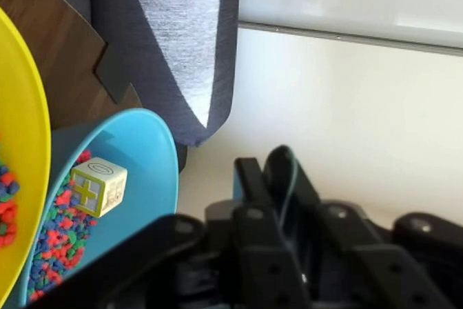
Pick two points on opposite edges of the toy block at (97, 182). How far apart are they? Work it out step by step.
Real size ≈ 4.0 cm
Edges: (86, 212), (106, 161)
Size in the image = sqrt((106 - 86)^2 + (212 - 161)^2) = 55 px
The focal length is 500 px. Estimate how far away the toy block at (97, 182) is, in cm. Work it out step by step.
Distance from the camera = focal length * real size / size in the image = 500 * 4.0 / 55 = 36.4 cm
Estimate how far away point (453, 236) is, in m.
0.12
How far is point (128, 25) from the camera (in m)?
1.57
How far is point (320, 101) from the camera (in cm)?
199.6
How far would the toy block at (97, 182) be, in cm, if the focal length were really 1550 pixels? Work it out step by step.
Distance from the camera = focal length * real size / size in the image = 1550 * 4.0 / 55 = 112.7 cm
